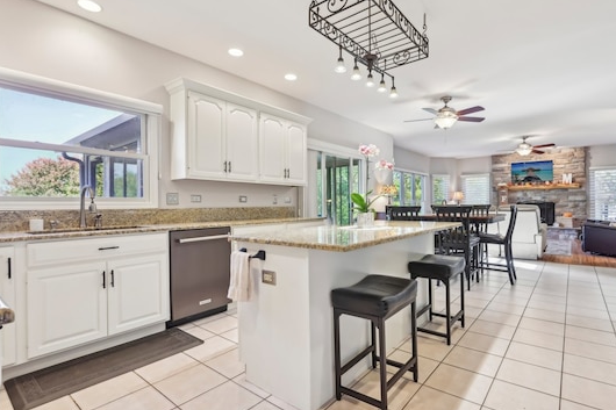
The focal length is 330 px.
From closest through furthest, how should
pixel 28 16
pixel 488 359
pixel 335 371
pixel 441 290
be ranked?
pixel 335 371 < pixel 488 359 < pixel 28 16 < pixel 441 290

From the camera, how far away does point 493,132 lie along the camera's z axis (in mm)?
7141

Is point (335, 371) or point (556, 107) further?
point (556, 107)

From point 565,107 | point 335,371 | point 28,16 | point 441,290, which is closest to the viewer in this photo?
point 335,371

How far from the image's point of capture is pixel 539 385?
1873 mm

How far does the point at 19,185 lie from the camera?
2712 millimetres

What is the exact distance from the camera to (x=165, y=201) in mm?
3481

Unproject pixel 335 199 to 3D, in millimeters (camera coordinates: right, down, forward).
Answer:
(513, -105, 5885)

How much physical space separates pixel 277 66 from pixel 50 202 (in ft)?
8.42

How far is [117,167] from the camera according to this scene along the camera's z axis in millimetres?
3228

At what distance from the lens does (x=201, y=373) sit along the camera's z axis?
221cm

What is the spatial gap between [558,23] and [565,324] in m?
2.71

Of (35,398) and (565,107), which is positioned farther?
(565,107)

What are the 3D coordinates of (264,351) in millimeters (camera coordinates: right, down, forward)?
(-250, 865, 1961)

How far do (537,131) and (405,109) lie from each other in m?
3.90

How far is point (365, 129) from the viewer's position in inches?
257

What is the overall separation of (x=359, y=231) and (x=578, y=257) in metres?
5.79

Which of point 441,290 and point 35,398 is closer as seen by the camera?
point 35,398

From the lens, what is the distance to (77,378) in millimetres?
2220

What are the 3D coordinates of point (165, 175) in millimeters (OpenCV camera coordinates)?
(-1449, -300, 3489)

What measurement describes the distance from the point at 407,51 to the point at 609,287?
12.9ft

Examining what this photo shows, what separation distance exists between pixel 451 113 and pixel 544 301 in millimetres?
2656

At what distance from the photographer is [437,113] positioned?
4612 mm
